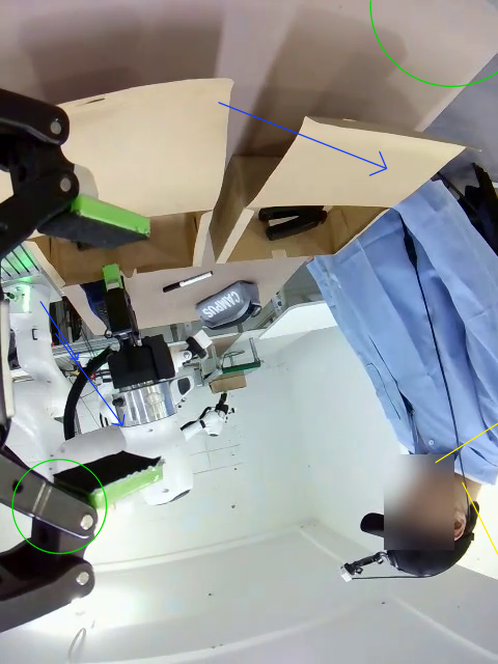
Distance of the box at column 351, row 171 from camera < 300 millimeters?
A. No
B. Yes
A.
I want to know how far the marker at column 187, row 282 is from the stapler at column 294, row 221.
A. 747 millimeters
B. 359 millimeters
B.
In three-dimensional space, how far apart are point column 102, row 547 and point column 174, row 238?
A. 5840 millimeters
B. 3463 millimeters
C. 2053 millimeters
B.
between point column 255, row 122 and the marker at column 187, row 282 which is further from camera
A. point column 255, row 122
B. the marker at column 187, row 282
B.
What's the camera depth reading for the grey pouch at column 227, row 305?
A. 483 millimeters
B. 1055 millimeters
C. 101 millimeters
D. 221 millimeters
B.
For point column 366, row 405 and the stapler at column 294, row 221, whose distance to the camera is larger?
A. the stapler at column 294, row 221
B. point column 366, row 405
B.
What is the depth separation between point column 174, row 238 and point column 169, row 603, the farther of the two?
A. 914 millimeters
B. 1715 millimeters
B.
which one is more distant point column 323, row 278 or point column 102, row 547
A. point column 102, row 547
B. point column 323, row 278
A.
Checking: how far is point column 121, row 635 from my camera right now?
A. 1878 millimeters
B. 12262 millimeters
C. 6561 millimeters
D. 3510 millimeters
A.
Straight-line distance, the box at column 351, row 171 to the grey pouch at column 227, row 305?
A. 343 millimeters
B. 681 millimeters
B.
